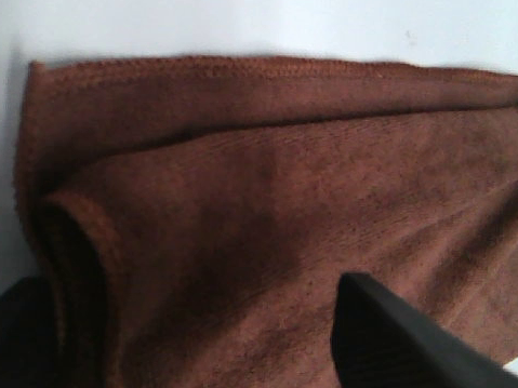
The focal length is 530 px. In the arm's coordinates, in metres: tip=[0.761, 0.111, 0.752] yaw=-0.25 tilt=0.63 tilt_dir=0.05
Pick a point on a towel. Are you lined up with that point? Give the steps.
Towel: pixel (280, 187)
Going straight down, the gripper lands at: (163, 297)
Gap right in the picture ≈ 0.045 m
Gap up in the picture ≈ 0.021 m
Picture right, in the arm's axes = (cos(yaw), sin(yaw)) = (cos(-0.25), sin(-0.25)) = (0.969, -0.247)
Picture up, in the arm's axes = (-sin(yaw), cos(yaw)) = (0.247, 0.969)
Move = gap right × picture right + gap up × picture up = 0.045 × (0.969, -0.247) + 0.021 × (0.247, 0.969) = (0.049, 0.009) m
New position = tip + move = (0.761, 0.111) + (0.049, 0.009) = (0.810, 0.120) m
Distance to move = √(0.049² + 0.009²) = 0.050 m
Lined up (within 0.02 m)? 0.050 ≥ 0.02, so no
